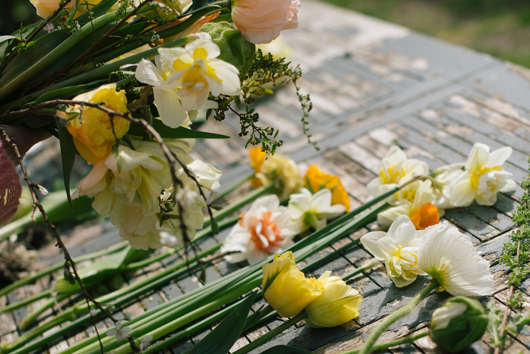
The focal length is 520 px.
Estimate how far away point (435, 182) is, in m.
0.639
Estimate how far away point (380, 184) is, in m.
0.661
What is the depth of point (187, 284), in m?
0.657
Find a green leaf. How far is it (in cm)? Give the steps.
Pixel: (175, 132)
Endpoints: (130, 128), (228, 137)
Size in the image = √((228 - 130)² + (137 - 128)²) = 98 px
Physical size ≈ 9.0 cm
Depth = focal length × physical size / size in the image = 520 × 9.0 / 98 = 47.8 cm
